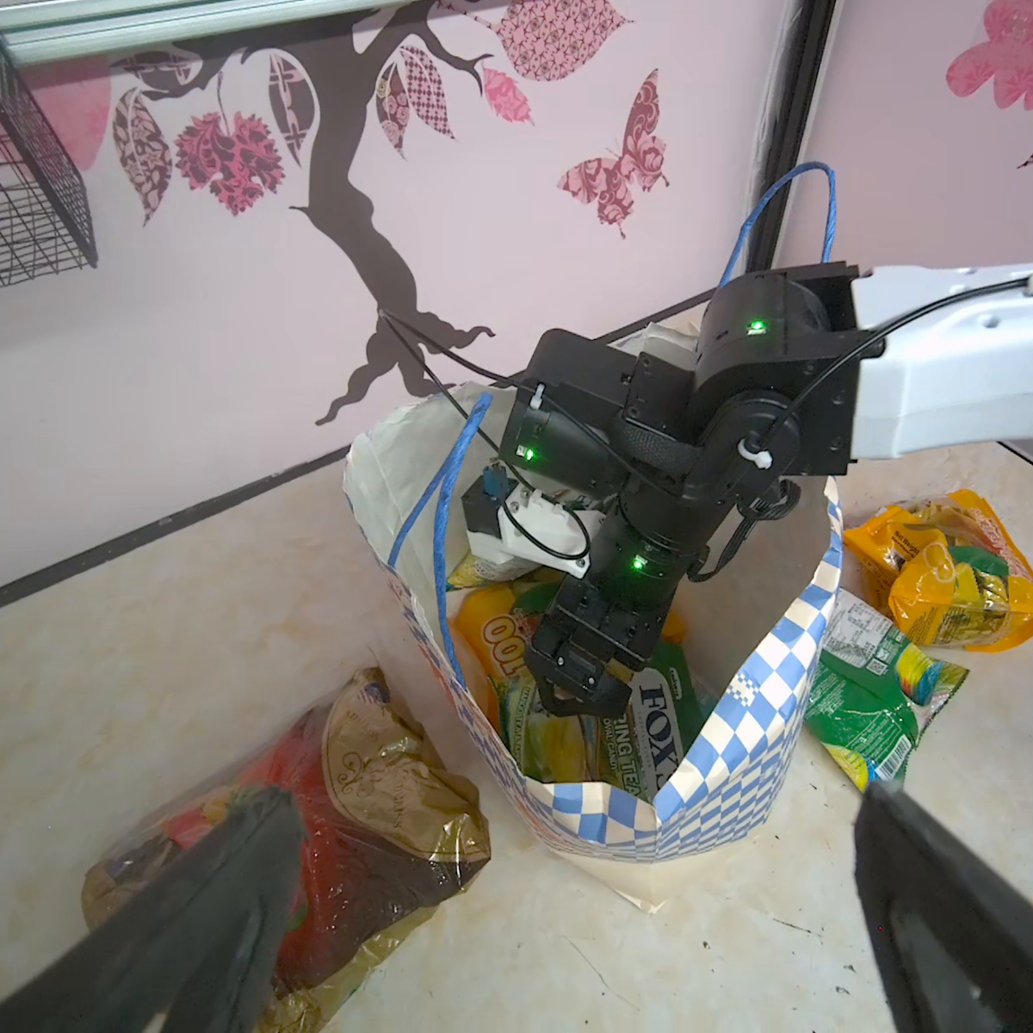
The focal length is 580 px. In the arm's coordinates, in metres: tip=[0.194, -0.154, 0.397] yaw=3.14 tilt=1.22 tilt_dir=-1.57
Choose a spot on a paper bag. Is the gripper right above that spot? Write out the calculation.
Paper bag: at (717, 787)
Where the gripper would land: (587, 1010)
Gap right in the image ≈ 0.058 m
Gap up in the image ≈ 0.053 m
Image right, in the arm's axes = (cos(yaw), sin(yaw)) = (cos(3.14), sin(3.14)) = (-1.000, 0.002)
Image up, in the arm's axes = (-sin(yaw), cos(yaw)) = (-0.002, -1.000)
Move = gap right × image right + gap up × image up = 0.058 × (-1.000, 0.002) + 0.053 × (-0.002, -1.000) = (-0.058, -0.053) m
Target = tip + move = (0.194, -0.154) + (-0.058, -0.053) = (0.136, -0.207) m
Distance to move = √((-0.058)² + (-0.053)²) = 0.079 m
Lined up (within 0.02 m)? 0.079 ≥ 0.02, so no
